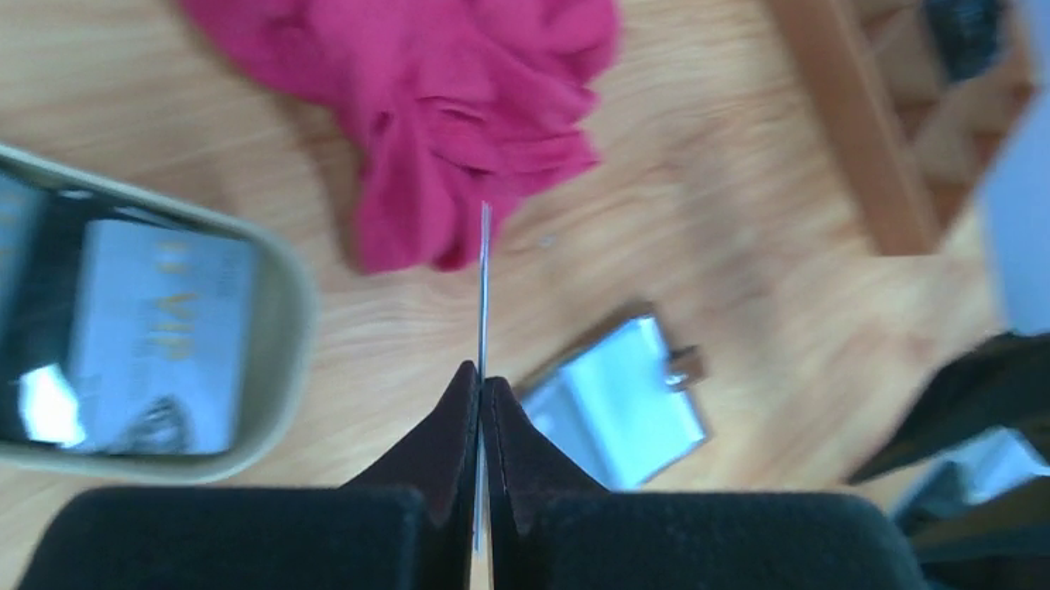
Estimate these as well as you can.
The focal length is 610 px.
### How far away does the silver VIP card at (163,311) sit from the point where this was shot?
23.1 cm

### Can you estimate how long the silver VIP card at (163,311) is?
8.6 cm

